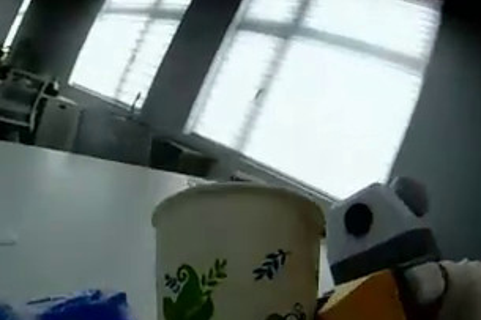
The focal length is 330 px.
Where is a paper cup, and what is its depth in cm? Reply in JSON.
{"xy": [238, 306], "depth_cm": 9.2}
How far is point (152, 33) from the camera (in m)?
3.276
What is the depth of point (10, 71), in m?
2.420
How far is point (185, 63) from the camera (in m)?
2.971
